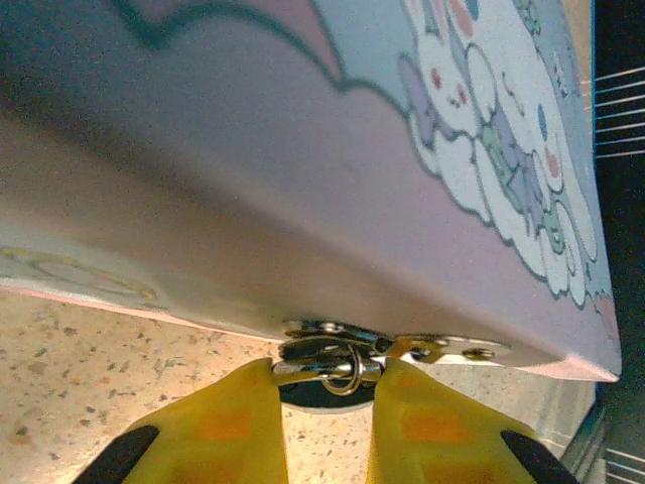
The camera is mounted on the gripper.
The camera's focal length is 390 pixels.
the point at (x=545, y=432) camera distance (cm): 37
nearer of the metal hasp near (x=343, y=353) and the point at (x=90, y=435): metal hasp near (x=343, y=353)
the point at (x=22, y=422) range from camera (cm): 9
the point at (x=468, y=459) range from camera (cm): 5
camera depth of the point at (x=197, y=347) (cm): 12
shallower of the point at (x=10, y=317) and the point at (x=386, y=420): point at (x=386, y=420)
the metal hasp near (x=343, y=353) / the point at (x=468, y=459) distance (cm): 3
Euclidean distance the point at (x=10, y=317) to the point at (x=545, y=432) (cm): 44
